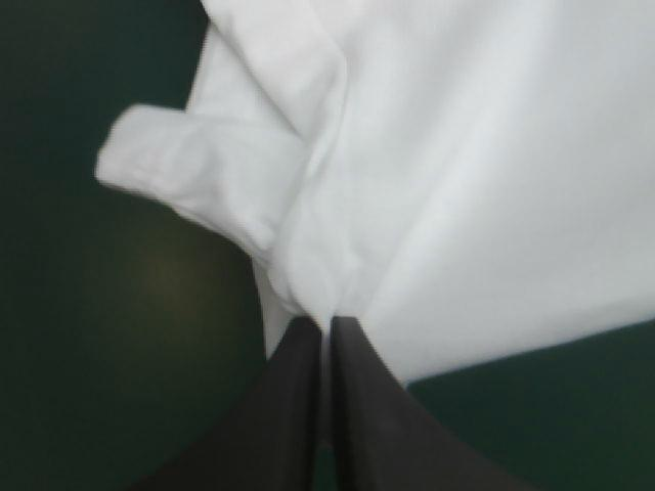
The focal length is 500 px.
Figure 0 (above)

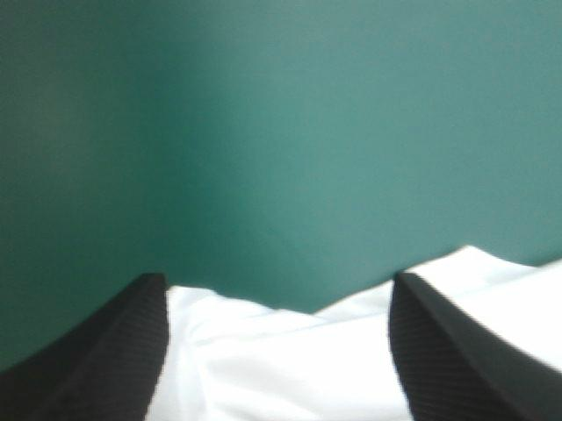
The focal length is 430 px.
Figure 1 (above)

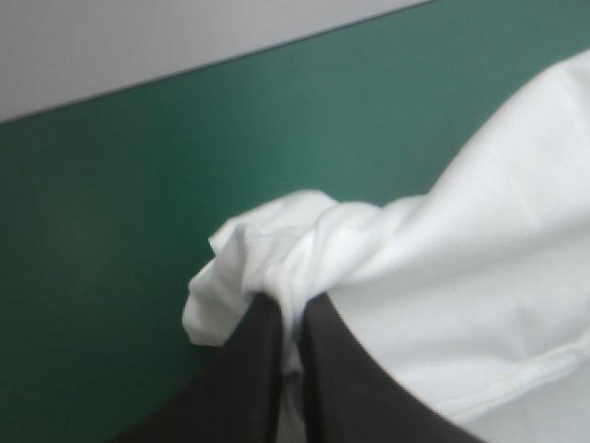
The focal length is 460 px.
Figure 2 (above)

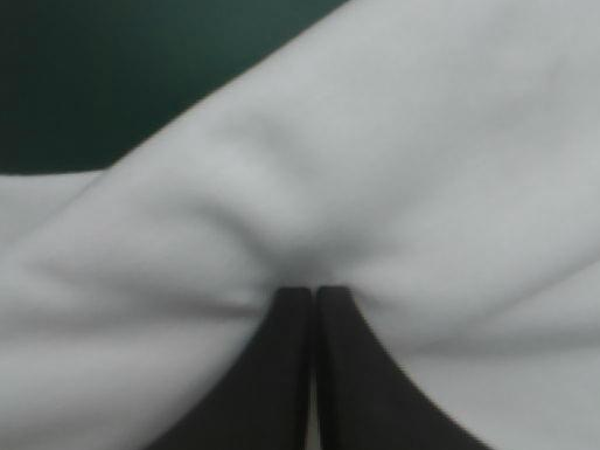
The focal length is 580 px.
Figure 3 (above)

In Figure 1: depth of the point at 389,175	27 cm.
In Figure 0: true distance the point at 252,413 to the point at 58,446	23 cm.
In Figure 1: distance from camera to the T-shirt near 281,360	24 cm.
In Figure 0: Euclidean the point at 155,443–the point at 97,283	8 cm.
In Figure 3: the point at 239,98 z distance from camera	11 cm.
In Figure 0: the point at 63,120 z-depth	24 cm.
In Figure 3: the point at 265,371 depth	9 cm.
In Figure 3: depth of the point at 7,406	12 cm.
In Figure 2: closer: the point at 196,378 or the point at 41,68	The point at 196,378.
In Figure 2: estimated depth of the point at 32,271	27 cm.
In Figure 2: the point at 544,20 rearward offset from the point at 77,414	7 cm.
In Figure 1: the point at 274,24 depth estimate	29 cm.
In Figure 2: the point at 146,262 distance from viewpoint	27 cm.
